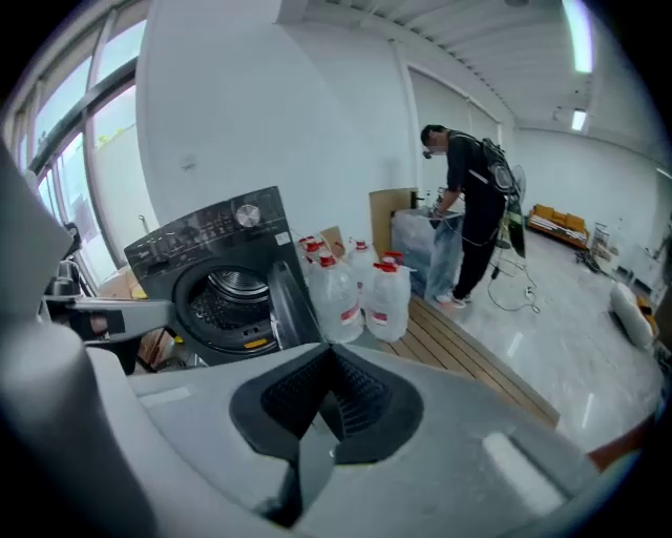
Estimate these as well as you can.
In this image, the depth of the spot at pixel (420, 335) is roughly 91.6 centimeters.
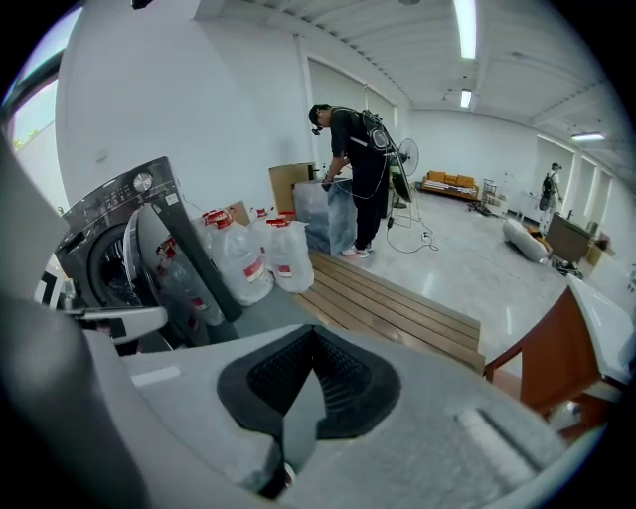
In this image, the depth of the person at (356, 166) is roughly 109.7 centimeters.
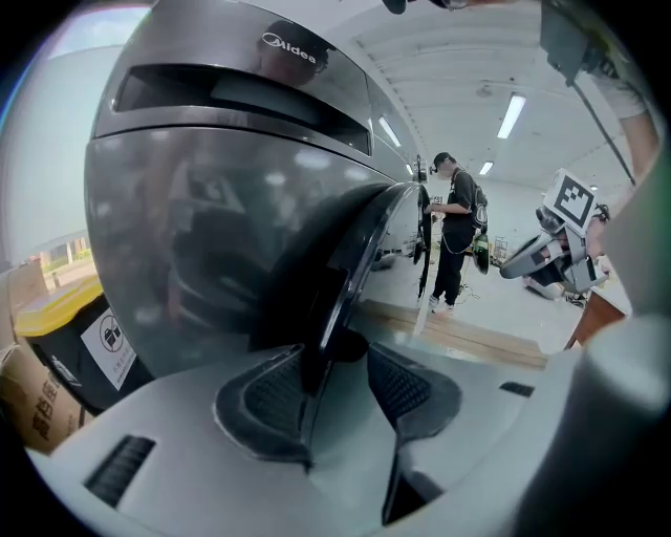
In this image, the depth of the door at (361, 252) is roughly 9.7 centimeters.
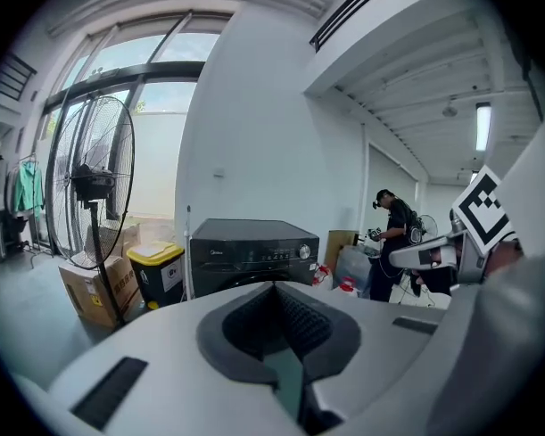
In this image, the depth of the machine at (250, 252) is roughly 52.7 centimeters.
